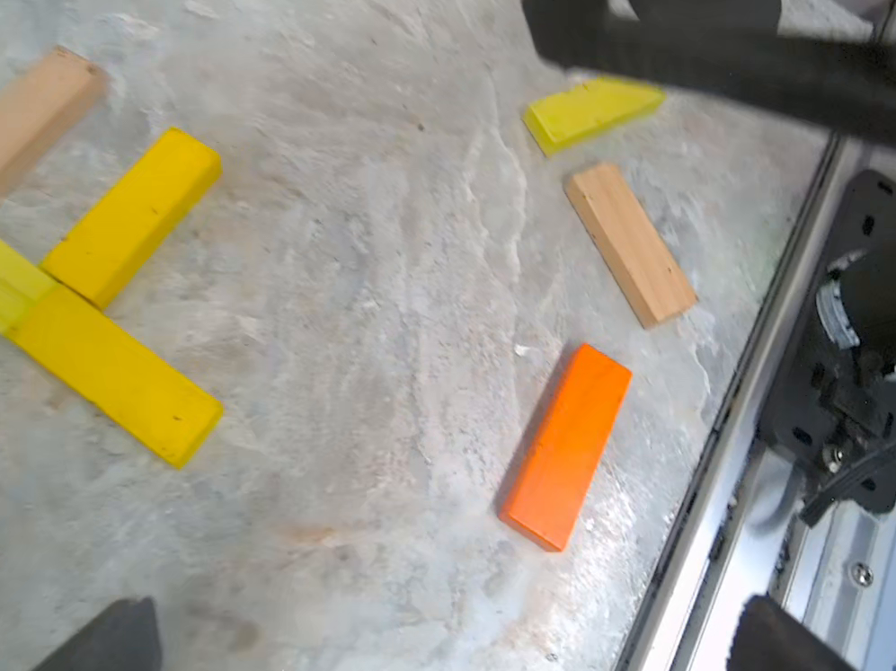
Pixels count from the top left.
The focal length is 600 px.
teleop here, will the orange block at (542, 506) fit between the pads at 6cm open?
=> yes
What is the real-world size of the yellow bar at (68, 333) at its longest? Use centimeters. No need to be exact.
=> around 9cm
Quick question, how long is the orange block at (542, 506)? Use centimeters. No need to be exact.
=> around 9cm
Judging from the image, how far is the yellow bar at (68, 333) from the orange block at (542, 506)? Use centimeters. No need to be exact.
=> around 22cm
